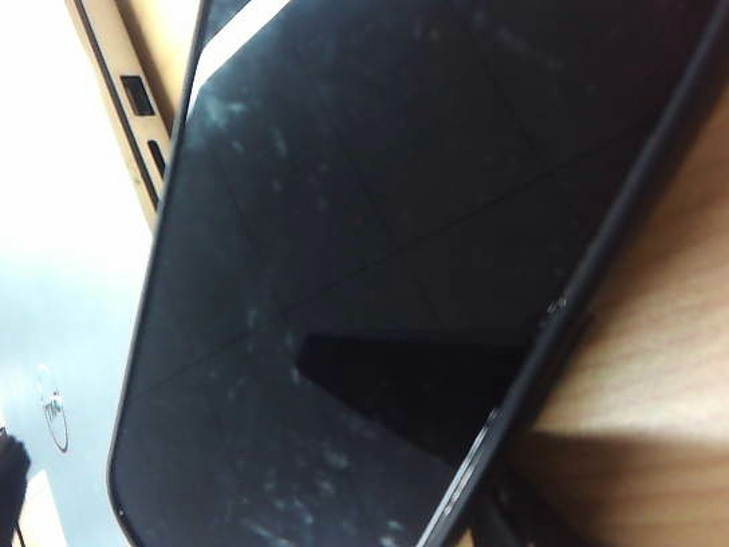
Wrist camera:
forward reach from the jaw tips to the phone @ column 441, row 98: 1.5 cm
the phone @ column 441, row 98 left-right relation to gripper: Right
